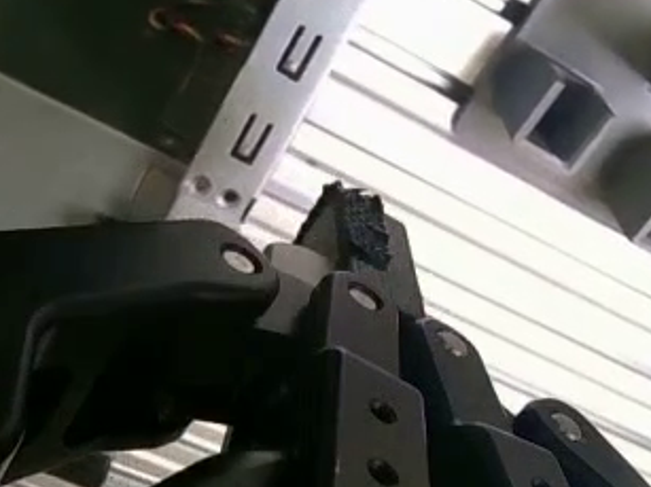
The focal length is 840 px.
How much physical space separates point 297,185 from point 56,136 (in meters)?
0.186

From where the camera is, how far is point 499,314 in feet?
1.358

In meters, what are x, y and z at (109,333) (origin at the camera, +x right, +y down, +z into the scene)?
(-0.025, 0.010, 0.095)

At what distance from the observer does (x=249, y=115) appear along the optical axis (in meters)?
0.181

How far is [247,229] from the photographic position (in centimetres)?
38.9

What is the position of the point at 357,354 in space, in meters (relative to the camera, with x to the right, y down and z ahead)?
(0.004, 0.014, 0.102)

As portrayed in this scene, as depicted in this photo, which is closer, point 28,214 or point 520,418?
point 520,418

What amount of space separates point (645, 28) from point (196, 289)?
0.290 metres

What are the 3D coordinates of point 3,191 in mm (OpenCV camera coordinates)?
(-80, -13, 208)

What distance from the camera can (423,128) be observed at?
0.365 metres

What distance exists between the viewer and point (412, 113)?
36.1cm

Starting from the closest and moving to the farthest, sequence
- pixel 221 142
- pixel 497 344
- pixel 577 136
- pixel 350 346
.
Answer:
pixel 350 346, pixel 221 142, pixel 577 136, pixel 497 344

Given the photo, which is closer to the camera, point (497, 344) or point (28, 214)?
point (28, 214)

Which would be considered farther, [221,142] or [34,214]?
[34,214]

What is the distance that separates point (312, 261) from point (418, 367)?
0.028 metres

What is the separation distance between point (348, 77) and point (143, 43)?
0.120m

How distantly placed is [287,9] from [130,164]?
59 millimetres

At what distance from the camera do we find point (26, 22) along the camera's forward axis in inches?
8.79

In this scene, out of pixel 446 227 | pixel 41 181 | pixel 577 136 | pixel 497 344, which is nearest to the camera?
pixel 41 181

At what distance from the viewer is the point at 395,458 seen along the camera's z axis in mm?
84

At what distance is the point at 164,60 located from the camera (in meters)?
0.249

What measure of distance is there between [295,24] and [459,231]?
233mm

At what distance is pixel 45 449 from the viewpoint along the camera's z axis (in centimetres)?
9.1
